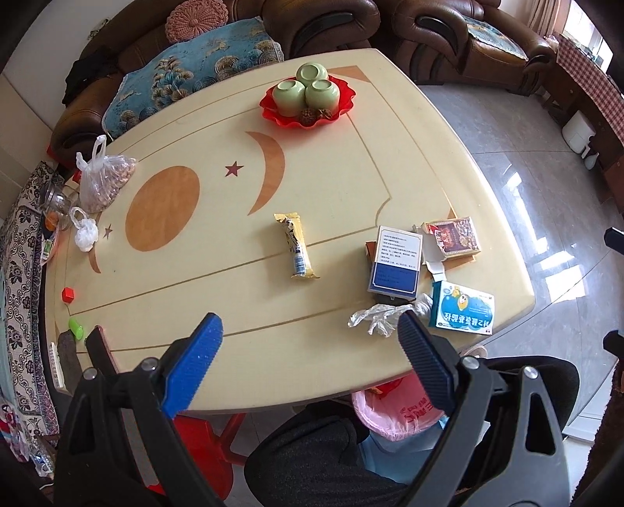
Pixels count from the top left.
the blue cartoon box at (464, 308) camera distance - 10.7 inches
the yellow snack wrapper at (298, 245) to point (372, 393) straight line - 23.1 inches
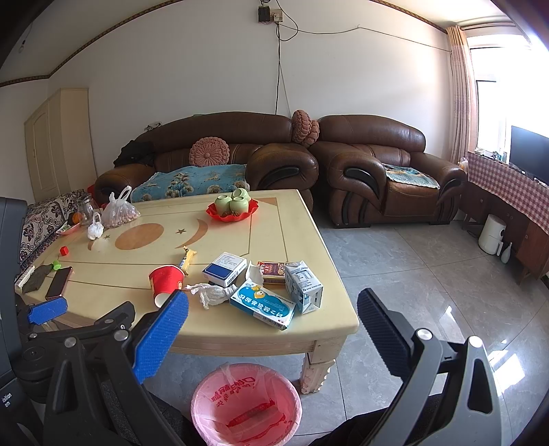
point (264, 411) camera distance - 20.5 inches
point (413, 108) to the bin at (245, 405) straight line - 122.0 inches
